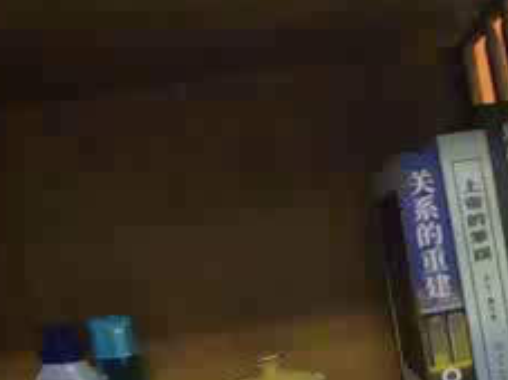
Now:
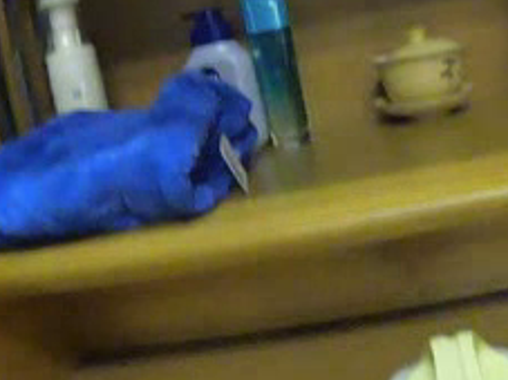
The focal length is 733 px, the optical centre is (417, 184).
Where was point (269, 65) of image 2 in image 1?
out of view
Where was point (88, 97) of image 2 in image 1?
out of view
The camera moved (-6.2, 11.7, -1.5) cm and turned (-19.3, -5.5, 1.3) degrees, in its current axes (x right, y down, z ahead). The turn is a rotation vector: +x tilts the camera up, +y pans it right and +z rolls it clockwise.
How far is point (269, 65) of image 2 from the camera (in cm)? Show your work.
Same point in image 1: out of view, so can't triangulate
Depth ≈ 61.0 cm
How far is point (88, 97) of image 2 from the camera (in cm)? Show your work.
Same point in image 1: out of view, so can't triangulate
Depth ≈ 57.7 cm
